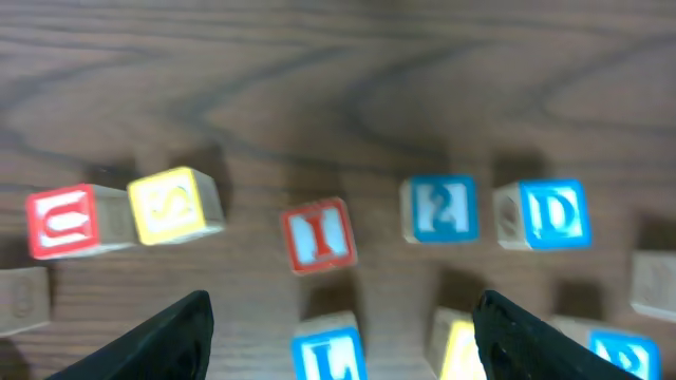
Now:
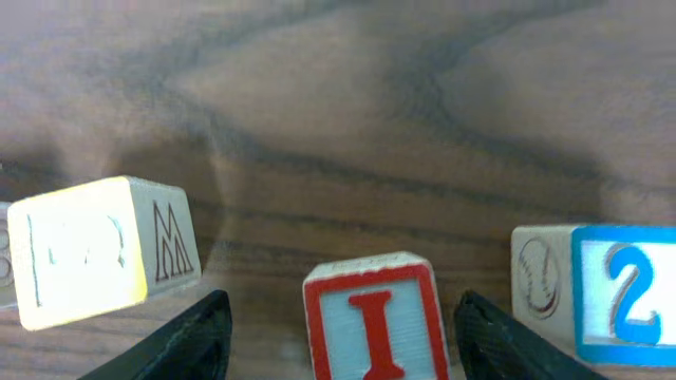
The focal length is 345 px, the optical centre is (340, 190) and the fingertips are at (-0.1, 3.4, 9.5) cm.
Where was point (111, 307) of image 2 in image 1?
[186, 232]
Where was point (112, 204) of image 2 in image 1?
[182, 180]
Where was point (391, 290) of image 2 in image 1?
[324, 213]
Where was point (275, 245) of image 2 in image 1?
[265, 205]
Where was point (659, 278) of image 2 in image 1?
[454, 201]
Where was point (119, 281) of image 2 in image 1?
[189, 218]
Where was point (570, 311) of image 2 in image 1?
[413, 219]
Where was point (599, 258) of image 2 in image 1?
[426, 193]
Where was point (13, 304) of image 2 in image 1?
[125, 244]
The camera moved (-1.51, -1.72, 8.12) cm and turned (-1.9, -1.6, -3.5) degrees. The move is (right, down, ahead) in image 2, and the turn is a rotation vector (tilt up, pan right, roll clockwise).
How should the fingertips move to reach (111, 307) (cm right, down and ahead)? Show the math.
Match in image 1: (186, 232)
Lens distortion: small
Corrected for the turn = (186, 232) rotated by (1.9, 1.6, 3.5) degrees = (196, 211)
Parallax in y = 211 - 307 = -96 px
Pixels from centre = 211 - 190 = 21 px
Depth = (focal length × move down - pixels from centre × move ahead) / parallax = (345 × (-1.72) - 21 × 8.12) / (-96) = (-593.4 - 170.52) / (-96) = -763.92 / (-96) = 8.0 cm
Right of the camera ≈ -5.4 cm
Down from the camera ≈ 2.8 cm
Offset = (right, down, depth) - fingertips = (-5.4, 2.8, 8.0) - (-0.1, 3.4, 9.5) = (-5.3, -0.6, -1.5) cm
Between the fingers? no
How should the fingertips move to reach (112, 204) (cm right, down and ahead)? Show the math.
Match in image 1: (182, 180)
Lens distortion: small
Corrected for the turn = (182, 180) rotated by (1.9, 1.6, 3.5) degrees = (194, 159)
Parallax in x = 194 - 112 = 82 px
Pixels from centre = 194 - 340 = -146 px
Depth = (focal length × move right - pixels from centre × move ahead) / parallax = (345 × (-1.51) - (-146) × 8.12) / 82 = (-520.95 - (-1185.52)) / 82 = 664.57 / 82 = 8.1 cm
Right of the camera = (x - centre x) × depth / focal length = (112 - 340) × 8.1 / 345 = -5.4 cm
Down from the camera = (y - centre y) × depth / focal length = (204 - 190) × 8.1 / 345 = 0.3 cm
Offset = (right, down, depth) - fingertips = (-5.4, 0.3, 8.1) - (-0.1, 3.4, 9.5) = (-5.3, -3.1, -1.4) cm
Between the fingers? no
